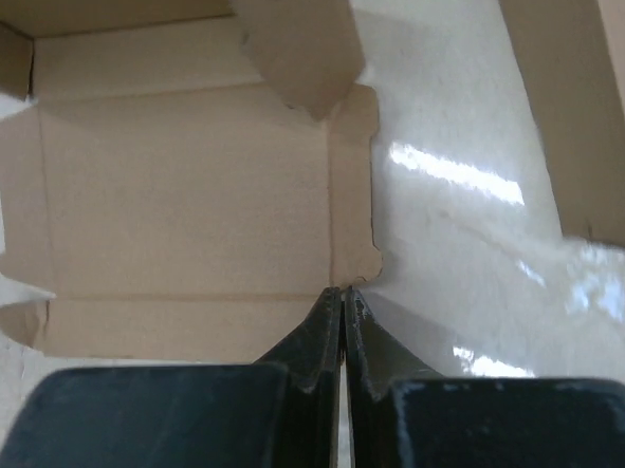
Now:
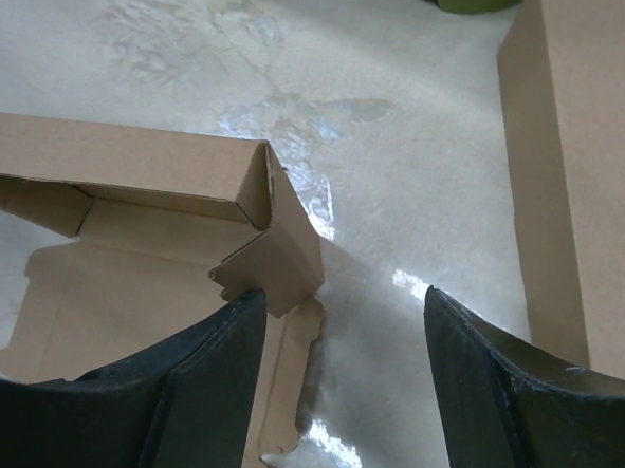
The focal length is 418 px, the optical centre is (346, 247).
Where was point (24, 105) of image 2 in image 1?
out of view
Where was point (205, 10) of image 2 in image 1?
out of view
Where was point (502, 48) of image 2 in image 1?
out of view
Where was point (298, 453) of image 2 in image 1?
hidden
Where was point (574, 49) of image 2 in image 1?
out of view
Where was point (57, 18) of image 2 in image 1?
out of view
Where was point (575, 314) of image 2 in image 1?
[599, 72]
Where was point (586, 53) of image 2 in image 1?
out of view
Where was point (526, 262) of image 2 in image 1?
[519, 40]
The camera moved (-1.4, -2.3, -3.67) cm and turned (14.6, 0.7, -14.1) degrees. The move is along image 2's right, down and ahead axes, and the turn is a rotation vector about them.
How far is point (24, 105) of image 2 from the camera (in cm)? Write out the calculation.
Same point in image 1: out of view, so can't triangulate
Depth by eye: about 24.3 cm
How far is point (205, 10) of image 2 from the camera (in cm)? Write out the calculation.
Same point in image 1: out of view, so can't triangulate
Depth by eye: about 23.9 cm
